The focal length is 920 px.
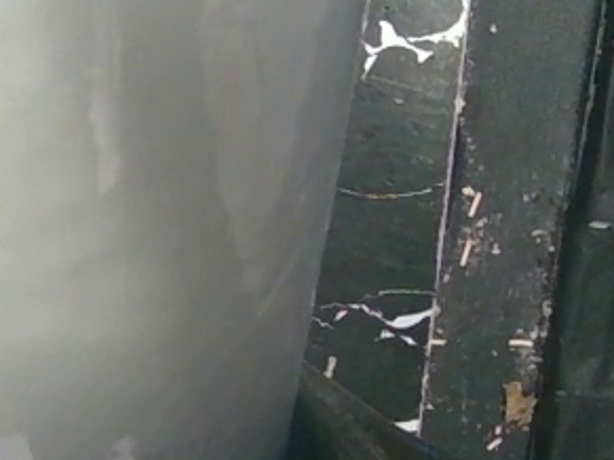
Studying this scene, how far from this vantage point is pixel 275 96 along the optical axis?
0.216 feet

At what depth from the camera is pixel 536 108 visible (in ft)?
0.89

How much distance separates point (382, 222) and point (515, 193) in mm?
37

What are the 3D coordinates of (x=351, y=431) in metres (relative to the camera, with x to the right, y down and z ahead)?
(0.005, 0.024, 0.111)

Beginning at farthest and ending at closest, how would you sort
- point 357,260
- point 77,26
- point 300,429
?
point 357,260
point 300,429
point 77,26

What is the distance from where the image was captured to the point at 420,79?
0.859 ft

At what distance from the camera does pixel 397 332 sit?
27.6 centimetres

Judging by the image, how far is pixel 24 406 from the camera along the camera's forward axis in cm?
7.2

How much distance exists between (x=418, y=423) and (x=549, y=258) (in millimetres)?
59

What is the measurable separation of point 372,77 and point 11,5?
0.22 meters

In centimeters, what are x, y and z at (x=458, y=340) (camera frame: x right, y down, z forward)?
(4.2, 3.2, 28.2)

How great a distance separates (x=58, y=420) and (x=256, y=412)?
2.5 centimetres

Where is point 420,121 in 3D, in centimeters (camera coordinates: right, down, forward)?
(2.9, -2.9, 26.4)

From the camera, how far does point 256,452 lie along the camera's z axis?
100mm

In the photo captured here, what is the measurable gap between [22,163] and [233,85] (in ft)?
0.05

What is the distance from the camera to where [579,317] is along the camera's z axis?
28.2 cm

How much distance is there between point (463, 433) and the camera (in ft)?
0.95

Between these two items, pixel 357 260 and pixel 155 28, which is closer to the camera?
pixel 155 28

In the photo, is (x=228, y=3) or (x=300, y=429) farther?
(x=300, y=429)

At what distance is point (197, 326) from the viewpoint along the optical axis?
0.07 metres

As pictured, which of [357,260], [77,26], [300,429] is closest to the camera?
[77,26]

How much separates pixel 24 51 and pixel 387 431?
73 mm
